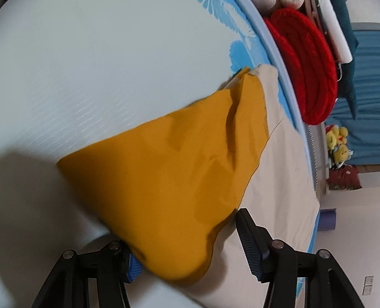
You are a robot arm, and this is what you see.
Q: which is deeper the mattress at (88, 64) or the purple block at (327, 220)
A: purple block
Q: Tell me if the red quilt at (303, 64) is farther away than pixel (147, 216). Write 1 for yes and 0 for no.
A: 1
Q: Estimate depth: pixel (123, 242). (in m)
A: 0.076
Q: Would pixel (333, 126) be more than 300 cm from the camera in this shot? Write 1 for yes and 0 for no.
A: 0
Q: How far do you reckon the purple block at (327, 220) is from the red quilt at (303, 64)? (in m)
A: 1.332
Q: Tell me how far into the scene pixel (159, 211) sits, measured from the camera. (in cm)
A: 8.6
